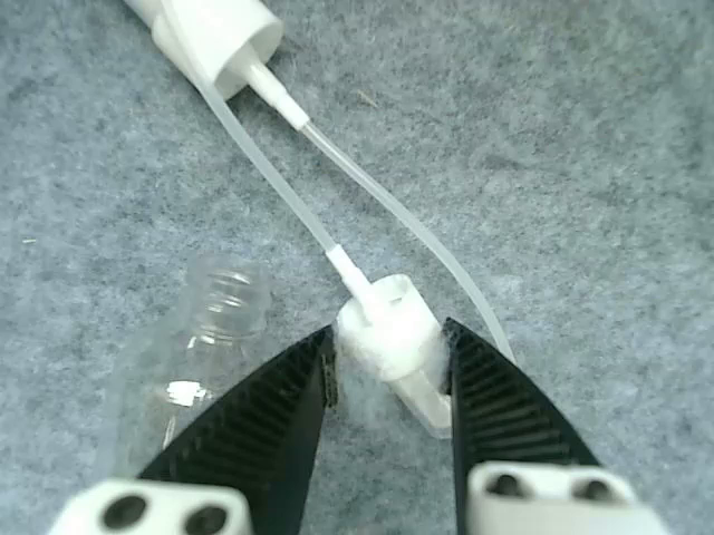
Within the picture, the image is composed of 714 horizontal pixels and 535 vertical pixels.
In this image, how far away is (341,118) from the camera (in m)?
0.125

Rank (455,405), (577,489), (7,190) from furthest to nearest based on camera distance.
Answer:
(7,190) > (455,405) > (577,489)

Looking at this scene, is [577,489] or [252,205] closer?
[577,489]

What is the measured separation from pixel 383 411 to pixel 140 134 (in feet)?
0.326

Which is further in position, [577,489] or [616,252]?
[616,252]

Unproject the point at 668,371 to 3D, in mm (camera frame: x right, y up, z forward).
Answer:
(89, -30, 145)

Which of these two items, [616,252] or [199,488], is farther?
[616,252]

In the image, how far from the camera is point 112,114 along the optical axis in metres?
0.123

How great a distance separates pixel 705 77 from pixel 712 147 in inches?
0.69

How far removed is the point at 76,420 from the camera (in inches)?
5.76

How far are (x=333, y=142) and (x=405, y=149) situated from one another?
0.018 metres

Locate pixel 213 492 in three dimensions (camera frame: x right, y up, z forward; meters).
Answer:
(-0.021, -0.034, 0.076)

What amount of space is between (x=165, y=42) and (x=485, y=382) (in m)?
0.095

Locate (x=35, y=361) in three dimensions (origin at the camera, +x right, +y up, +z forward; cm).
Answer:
(-9.0, -2.7, 14.1)

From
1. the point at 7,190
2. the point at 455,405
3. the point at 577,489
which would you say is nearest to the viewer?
the point at 577,489

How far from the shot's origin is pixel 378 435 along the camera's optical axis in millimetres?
149

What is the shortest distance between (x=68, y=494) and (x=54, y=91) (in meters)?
0.117

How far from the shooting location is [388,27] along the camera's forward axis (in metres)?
0.119

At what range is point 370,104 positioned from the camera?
0.124 m

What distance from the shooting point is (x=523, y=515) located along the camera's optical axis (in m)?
0.068

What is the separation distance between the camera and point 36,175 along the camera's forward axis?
0.127 meters

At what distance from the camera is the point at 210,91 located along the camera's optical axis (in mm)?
107

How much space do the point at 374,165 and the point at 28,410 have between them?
0.397 ft
